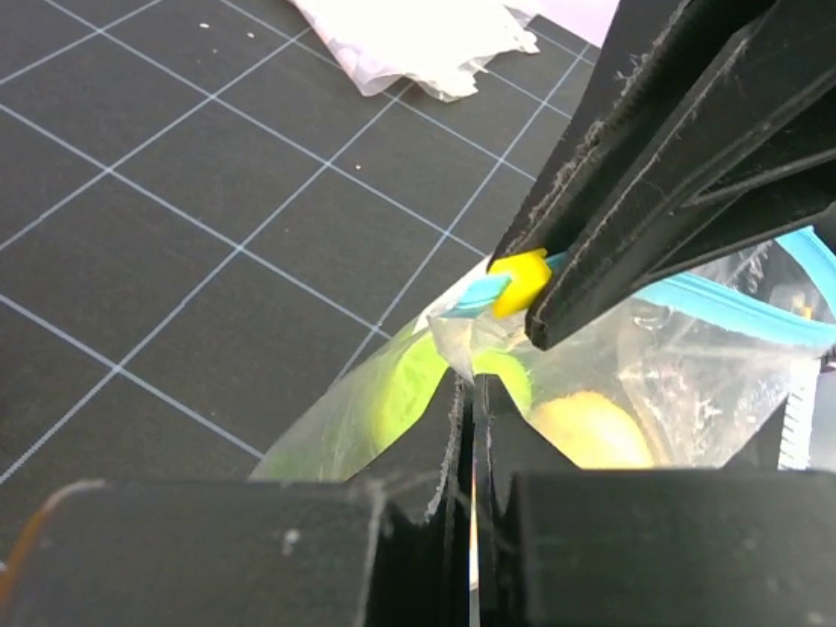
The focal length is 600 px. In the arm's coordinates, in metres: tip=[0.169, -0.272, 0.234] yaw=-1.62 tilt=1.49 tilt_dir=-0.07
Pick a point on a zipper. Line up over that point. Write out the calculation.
Zipper: pixel (758, 315)
Going straight down, the gripper lands at: (472, 383)
Offset right in the picture: about 0.065 m
Offset up in the picture: about 0.011 m
Picture right, in the arm's axes = (cos(yaw), sin(yaw)) = (cos(-1.62), sin(-1.62)) = (-0.049, -0.999)
Picture up, in the arm's axes = (-sin(yaw), cos(yaw)) = (0.999, -0.049)
Move = offset right * picture right + offset up * picture up = 0.065 * (-0.049, -0.999) + 0.011 * (0.999, -0.049) = (0.008, -0.065) m
Goal = tip + move = (0.169, -0.272) + (0.008, -0.065) = (0.177, -0.337) m
Length of the move = sqrt(0.008^2 + (-0.065)^2) = 0.065 m
Lined up to begin with (within 0.02 m)? 0.065 >= 0.02, so no
